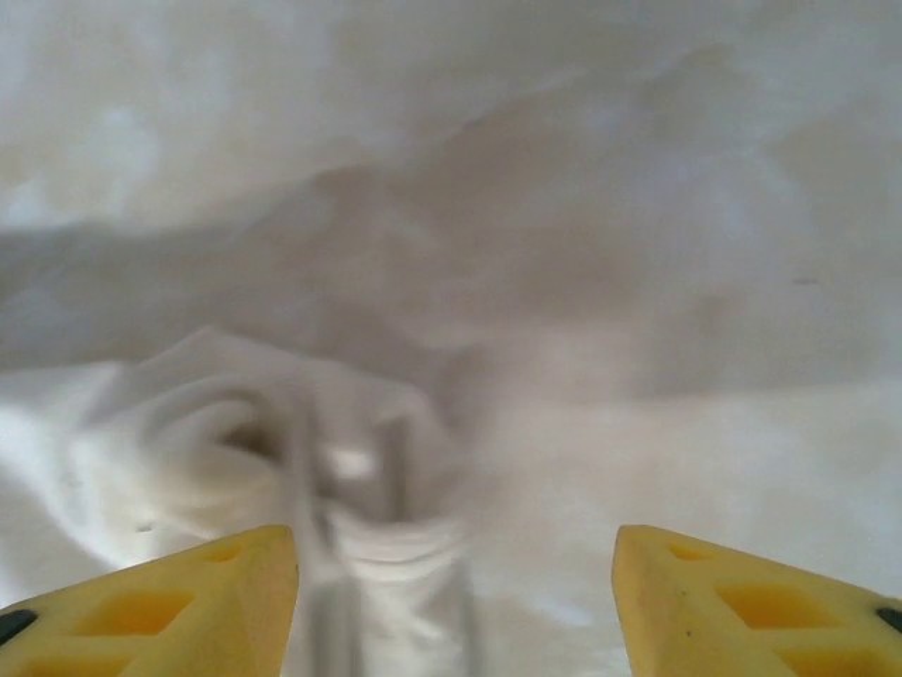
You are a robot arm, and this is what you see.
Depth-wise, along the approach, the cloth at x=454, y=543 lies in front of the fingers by 26 mm.
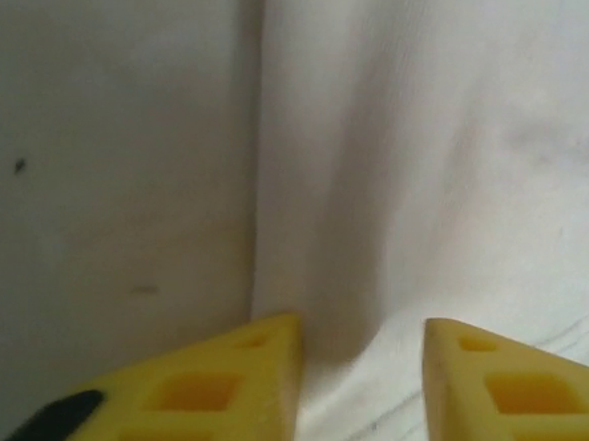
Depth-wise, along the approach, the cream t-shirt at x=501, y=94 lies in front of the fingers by 24 mm.
